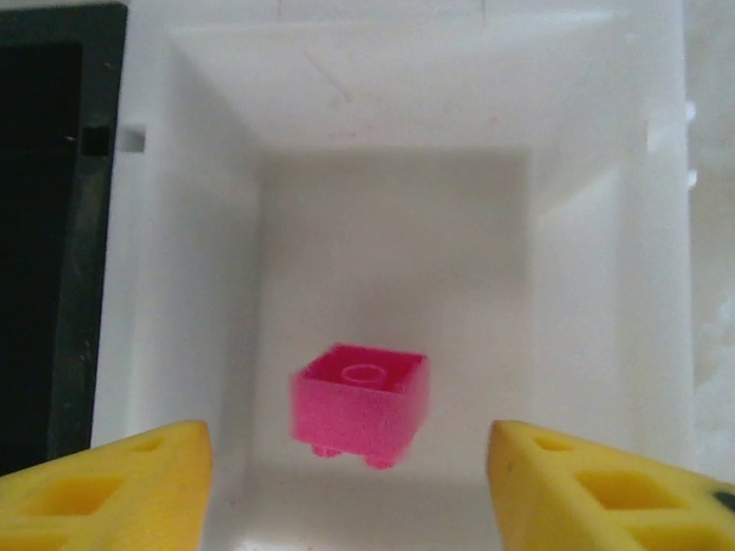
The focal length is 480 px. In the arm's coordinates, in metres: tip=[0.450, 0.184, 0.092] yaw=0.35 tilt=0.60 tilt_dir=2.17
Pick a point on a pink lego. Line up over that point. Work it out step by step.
Pink lego: at (361, 398)
Where the gripper would land: (374, 406)
Error right in the image ≈ -0.004 m
Error up in the image ≈ 0.001 m
Image right, in the arm's axes = (cos(yaw), sin(yaw)) = (cos(0.35), sin(0.35)) = (0.939, 0.343)
Image up, in the arm's axes = (-sin(yaw), cos(yaw)) = (-0.343, 0.939)
Move = error right × image right + error up × image up = -0.004 × (0.939, 0.343) + 0.001 × (-0.343, 0.939) = (-0.004, 0.000) m
Target = tip + move = (0.450, 0.184) + (-0.004, 0.000) = (0.446, 0.184) m
Distance to move = √((-0.004)² + 0.000²) = 0.004 m
Already lined up (within 0.02 m)? 0.004 < 0.02, so yes
